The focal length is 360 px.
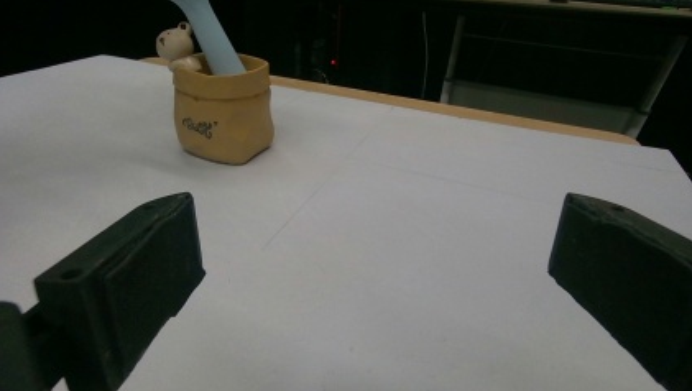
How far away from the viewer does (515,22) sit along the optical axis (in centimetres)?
143.2

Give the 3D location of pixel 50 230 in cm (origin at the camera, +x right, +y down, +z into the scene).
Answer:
(-19.1, 2.3, 22.8)

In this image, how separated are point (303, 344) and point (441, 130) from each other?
28.4 centimetres

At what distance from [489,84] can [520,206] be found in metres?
1.498

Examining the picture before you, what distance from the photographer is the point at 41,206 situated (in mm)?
249

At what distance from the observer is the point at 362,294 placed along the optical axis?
7.64 inches

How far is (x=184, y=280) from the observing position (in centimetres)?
8.0

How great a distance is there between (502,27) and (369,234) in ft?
5.089

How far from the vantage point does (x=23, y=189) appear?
265 millimetres

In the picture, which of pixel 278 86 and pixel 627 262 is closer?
pixel 627 262

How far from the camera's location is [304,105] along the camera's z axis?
43.5 centimetres

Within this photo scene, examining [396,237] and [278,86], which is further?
[278,86]

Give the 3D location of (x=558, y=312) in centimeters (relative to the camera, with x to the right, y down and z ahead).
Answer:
(11.1, 6.2, 18.6)

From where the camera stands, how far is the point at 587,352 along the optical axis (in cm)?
16.8

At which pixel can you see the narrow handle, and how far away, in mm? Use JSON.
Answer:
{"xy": [206, 36], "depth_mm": 279}

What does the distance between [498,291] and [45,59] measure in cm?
143.8

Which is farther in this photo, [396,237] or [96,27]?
[96,27]

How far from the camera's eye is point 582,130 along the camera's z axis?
44.5cm
